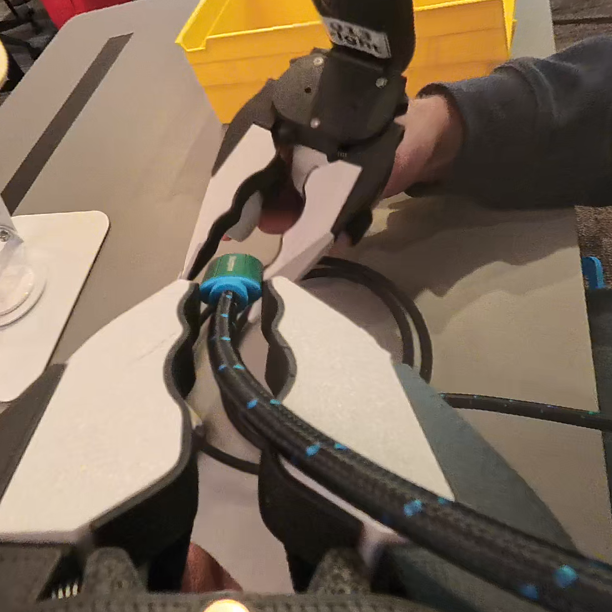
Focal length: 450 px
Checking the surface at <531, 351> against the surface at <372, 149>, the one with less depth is the surface at <372, 149>.
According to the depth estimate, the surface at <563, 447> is 11 inches from the camera.
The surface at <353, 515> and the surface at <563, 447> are 10 inches apart.
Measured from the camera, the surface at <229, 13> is 20 inches away.
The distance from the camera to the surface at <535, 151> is 13 inches.
